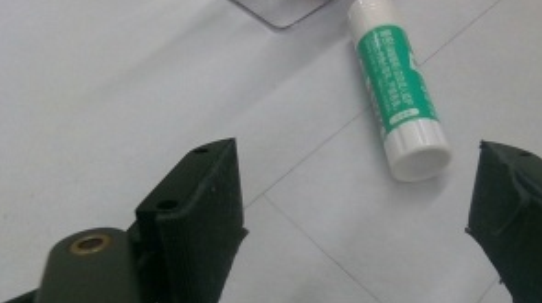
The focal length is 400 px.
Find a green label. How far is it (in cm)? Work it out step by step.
Pixel: (394, 78)
Endpoints: (370, 87), (416, 69)
Size in the image = √((416 - 370)² + (87 - 69)²) = 49 px
Real size ≈ 2.1 cm
Distance = focal length × real size / size in the image = 400 × 2.1 / 49 = 17.1 cm
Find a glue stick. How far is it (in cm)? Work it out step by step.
Pixel: (416, 145)
Endpoints: (371, 94), (422, 77)
Size in the image = √((422 - 371)² + (94 - 77)²) = 54 px
Real size ≈ 2.2 cm
Distance = focal length × real size / size in the image = 400 × 2.2 / 54 = 16.3 cm
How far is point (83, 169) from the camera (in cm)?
17.7
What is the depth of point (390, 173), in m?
0.17
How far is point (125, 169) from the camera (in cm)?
17.7
